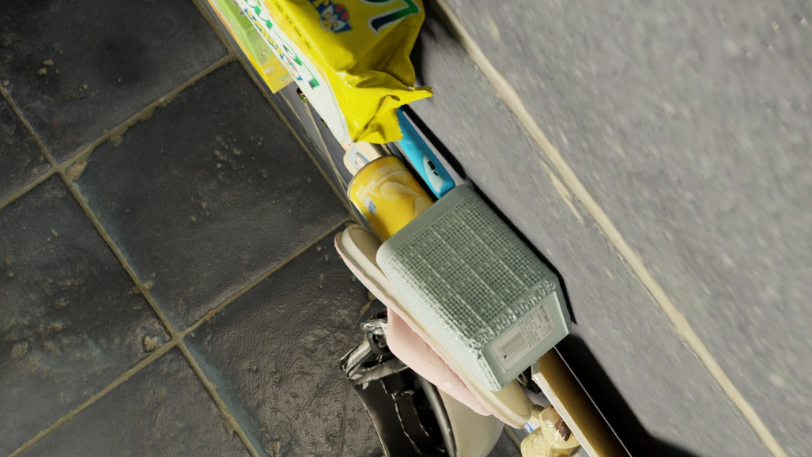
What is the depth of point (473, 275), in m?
0.478
